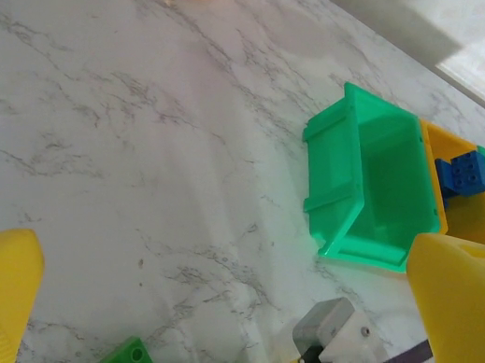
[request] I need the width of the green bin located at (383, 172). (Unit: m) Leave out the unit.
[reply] 0.130
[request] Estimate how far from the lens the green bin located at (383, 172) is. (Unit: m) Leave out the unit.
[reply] 0.458
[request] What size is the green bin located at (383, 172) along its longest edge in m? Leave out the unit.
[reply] 0.184
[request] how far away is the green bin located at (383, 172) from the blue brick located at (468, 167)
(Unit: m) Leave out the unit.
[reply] 0.098
